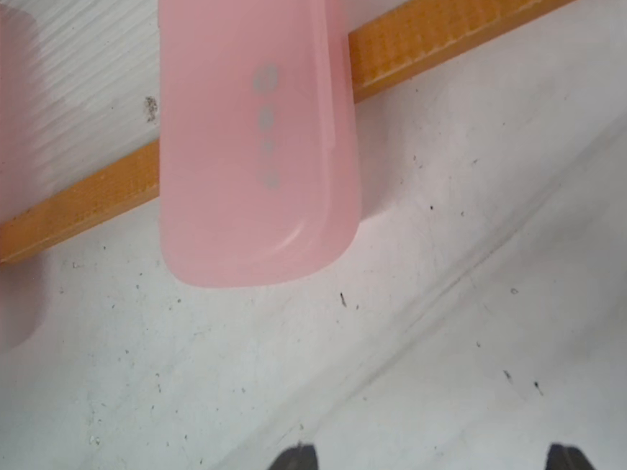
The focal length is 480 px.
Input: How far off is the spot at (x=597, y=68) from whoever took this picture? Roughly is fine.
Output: 0.13 m
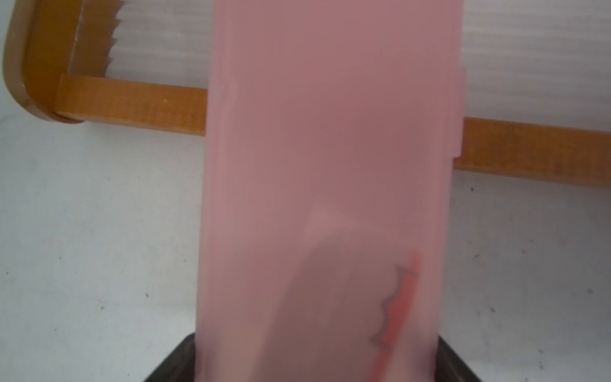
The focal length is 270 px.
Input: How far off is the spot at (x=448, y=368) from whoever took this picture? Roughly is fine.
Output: 0.08 m
